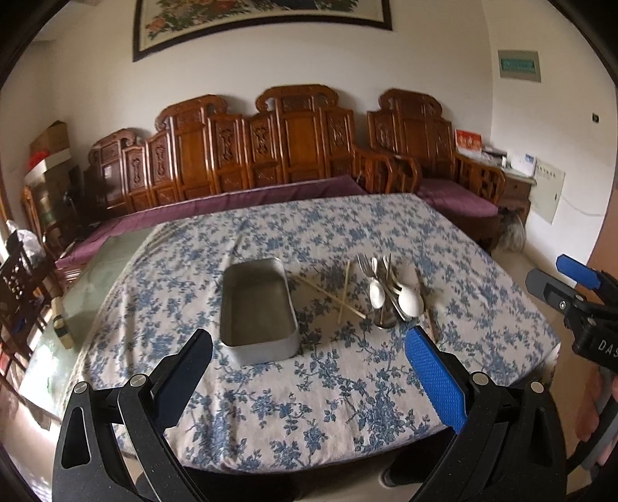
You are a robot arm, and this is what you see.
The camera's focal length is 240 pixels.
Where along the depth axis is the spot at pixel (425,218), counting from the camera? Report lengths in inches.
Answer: 28.6 in
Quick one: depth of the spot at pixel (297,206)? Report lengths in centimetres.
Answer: 83.1 cm
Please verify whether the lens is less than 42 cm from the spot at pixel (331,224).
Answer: no
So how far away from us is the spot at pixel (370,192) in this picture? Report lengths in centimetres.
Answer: 123.2 cm
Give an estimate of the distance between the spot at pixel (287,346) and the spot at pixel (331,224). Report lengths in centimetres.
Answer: 45.5 cm
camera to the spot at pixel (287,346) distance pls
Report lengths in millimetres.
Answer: 335 mm
